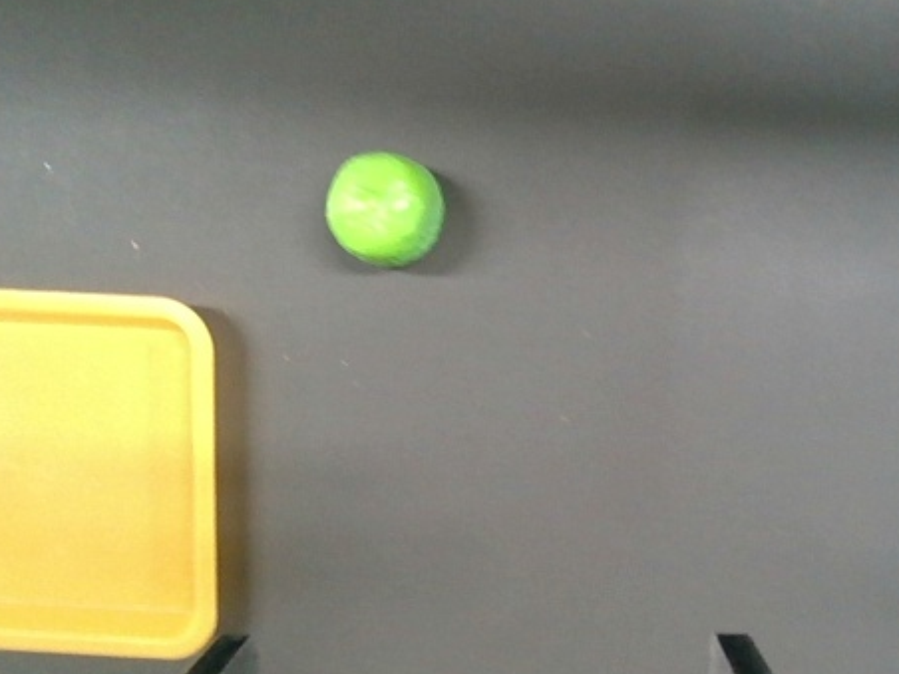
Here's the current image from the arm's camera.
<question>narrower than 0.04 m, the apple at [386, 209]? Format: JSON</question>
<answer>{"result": false}</answer>
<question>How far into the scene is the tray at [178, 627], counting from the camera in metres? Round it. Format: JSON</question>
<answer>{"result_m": 0.57}</answer>
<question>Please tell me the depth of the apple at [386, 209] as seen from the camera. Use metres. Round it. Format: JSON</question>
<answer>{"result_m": 0.48}</answer>
